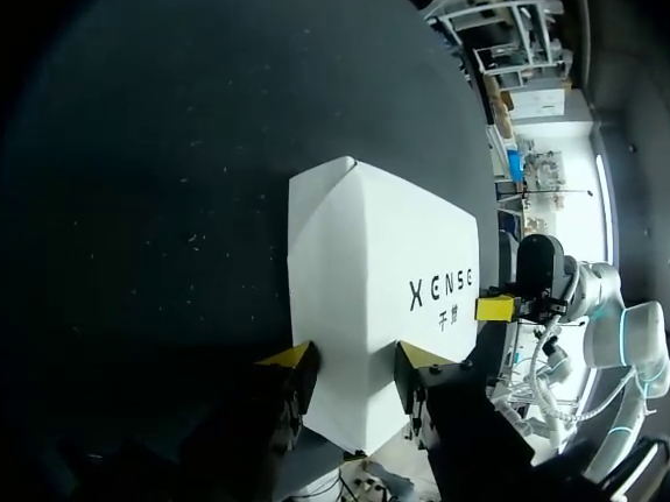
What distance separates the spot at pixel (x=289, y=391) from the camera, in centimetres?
Around 7.4 cm.
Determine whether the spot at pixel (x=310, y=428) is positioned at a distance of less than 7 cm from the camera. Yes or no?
no
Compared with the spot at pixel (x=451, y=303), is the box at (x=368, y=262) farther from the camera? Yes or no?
no
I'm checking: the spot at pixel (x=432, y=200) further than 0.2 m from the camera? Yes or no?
no
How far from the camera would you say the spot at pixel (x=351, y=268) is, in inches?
It's roughly 3.8 in from the lens.
